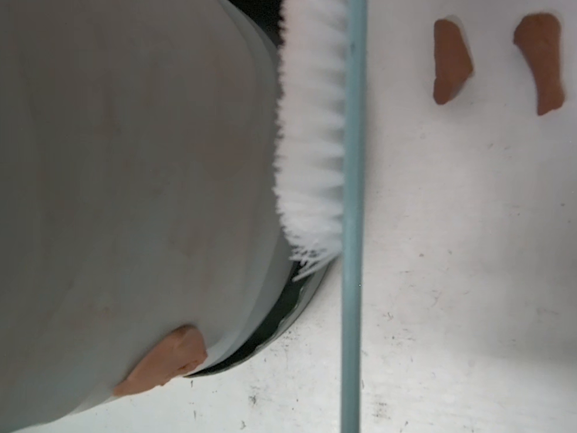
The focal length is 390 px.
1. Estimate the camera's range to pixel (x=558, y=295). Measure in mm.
145 mm.
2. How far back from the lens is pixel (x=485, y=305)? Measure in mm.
160 mm.
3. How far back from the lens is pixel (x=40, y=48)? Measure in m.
0.112 m.
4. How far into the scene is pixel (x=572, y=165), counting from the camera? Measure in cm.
14.6 cm.
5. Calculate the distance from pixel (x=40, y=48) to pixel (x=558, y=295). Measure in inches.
7.3 in.
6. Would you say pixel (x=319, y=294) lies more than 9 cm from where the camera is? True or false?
True.
